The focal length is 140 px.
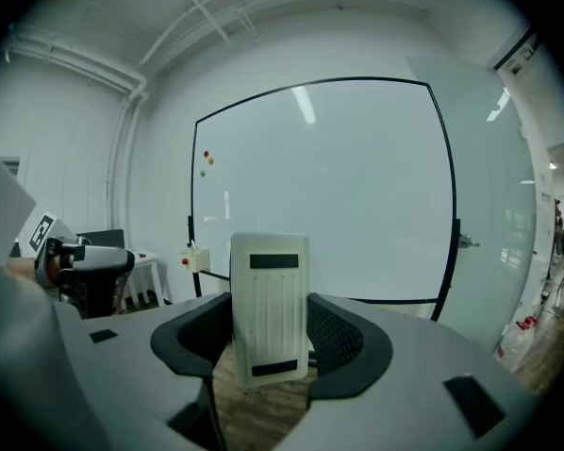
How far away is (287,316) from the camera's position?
83 mm

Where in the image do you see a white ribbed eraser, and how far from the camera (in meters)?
(269, 306), 0.080 meters

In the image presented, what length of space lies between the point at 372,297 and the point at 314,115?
730 mm

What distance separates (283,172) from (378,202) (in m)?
0.360

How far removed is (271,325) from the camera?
80mm

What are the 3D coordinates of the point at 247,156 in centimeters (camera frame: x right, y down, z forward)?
(-14.8, -30.2, 57.1)

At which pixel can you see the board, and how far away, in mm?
(323, 189), 490 mm

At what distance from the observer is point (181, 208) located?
109.3cm

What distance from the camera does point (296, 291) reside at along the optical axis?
8.7 centimetres

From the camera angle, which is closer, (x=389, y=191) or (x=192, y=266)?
(x=389, y=191)

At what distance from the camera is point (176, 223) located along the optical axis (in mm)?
1132

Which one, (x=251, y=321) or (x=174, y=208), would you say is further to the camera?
(x=174, y=208)

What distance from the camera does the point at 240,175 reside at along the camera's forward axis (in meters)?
0.590

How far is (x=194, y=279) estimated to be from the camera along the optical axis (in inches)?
29.45

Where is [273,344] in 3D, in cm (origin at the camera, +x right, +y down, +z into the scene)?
(-0.5, 7.9, 7.8)

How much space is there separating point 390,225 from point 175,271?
1720 mm

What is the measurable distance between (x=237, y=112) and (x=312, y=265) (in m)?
0.779

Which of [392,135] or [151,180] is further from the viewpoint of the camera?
[151,180]

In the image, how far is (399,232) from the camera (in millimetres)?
418
